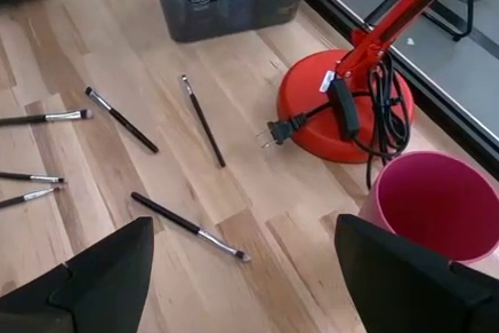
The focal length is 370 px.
Query: By how much should the gripper move forward to bring its tips level with the brushes near <118, 119>?
Result: 324 mm.
Query: how far ahead of the gripper tips is the cup near <435, 208> along its axis
Result: 147 mm.
Query: Which side of the fingers is the cup near <435, 208> on, and how far over?
Result: Right: 150 mm.
Query: how far left or right do the fingers have to go to be in line with the brushes near <118, 119>
Result: Left: 125 mm.
